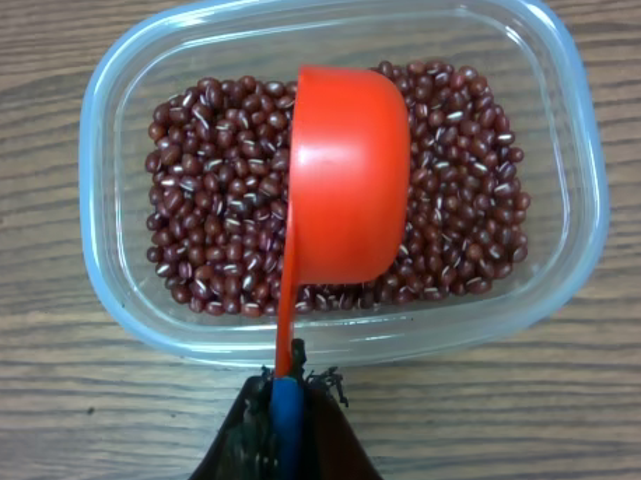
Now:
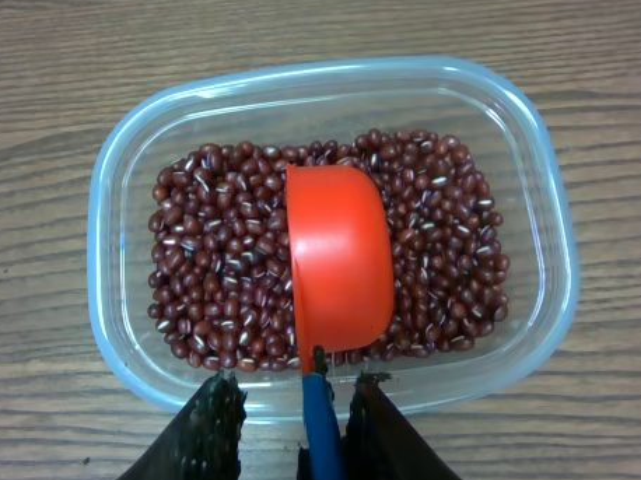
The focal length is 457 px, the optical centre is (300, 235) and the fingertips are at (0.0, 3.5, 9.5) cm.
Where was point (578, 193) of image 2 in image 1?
[603, 134]
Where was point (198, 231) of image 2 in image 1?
[197, 171]
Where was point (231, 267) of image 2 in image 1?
[233, 210]
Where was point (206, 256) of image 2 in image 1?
[207, 197]
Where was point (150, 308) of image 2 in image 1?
[149, 251]
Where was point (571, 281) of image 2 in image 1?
[599, 218]
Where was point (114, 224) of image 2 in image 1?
[107, 171]
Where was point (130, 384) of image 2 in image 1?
[129, 326]
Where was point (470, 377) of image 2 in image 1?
[484, 318]
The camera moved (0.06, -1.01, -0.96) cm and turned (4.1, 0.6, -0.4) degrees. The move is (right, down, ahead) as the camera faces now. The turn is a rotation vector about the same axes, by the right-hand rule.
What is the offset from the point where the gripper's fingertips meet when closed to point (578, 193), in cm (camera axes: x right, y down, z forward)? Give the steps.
In image 1: (603, 134)
Lens distortion: small
With the camera's turn undone = (603, 134) rotated by (-4.1, -0.6, 0.4) degrees = (593, 170)
Disparity in y = 170 − 193 = -23 px
Pixels from centre = 170 − 235 = -65 px
Depth = (focal length × move down − pixels from centre × move ahead) / disparity = (457 × (-1.01) − (-65) × (-0.96)) / (-23) = (-461.57 − 62.4) / (-23) = -523.97 / (-23) = 22.8 cm
Right of the camera = (x − centre x) × depth / focal length = (578 − 300) × 22.8 / 457 = 13.9 cm
Down from the camera = (y − centre y) × depth / focal length = (193 − 235) × 22.8 / 457 = -2.1 cm
Offset = (right, down, depth) − fingertips = (13.9, -2.1, 22.8) − (0.0, 3.5, 9.5) = (13.9, -5.6, 13.3) cm
Between the fingers? no
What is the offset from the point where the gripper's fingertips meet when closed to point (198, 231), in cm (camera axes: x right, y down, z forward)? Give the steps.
In image 1: (197, 171)
Lens distortion: small
With the camera's turn undone = (197, 171) rotated by (-4.1, -0.6, 0.4) degrees = (193, 203)
Disparity in y = 203 − 231 = -28 px
Pixels from centre = 203 − 235 = -32 px
Depth = (focal length × move down − pixels from centre × move ahead) / disparity = (457 × (-1.01) − (-32) × (-0.96)) / (-28) = (-461.57 − 30.72) / (-28) = -492.29 / (-28) = 17.6 cm
Right of the camera = (x − centre x) × depth / focal length = (198 − 300) × 17.6 / 457 = -3.9 cm
Down from the camera = (y − centre y) × depth / focal length = (231 − 235) × 17.6 / 457 = -0.2 cm
Offset = (right, down, depth) − fingertips = (-3.9, -0.2, 17.6) − (0.0, 3.5, 9.5) = (-3.9, -3.7, 8.1) cm
Between the fingers? no
